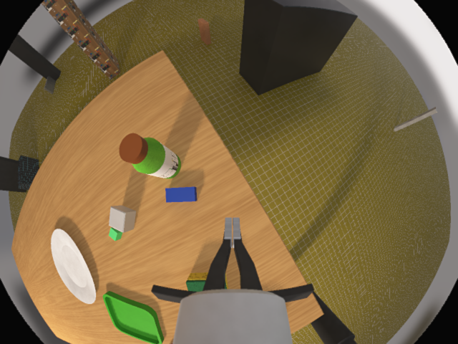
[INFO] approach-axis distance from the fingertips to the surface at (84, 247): 1.7 cm
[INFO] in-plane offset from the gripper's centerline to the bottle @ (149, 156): Left: 8.7 cm; up: 5.3 cm
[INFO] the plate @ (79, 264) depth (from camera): 20.9 cm
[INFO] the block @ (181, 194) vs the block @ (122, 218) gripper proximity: The block @ (181, 194)
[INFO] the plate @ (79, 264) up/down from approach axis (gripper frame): Down: 19.2 cm
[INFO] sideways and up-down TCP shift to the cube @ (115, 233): Left: 20.3 cm; down: 8.5 cm
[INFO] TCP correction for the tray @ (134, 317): Left: 21.7 cm; down: 28.1 cm
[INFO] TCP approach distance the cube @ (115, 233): 3.6 cm
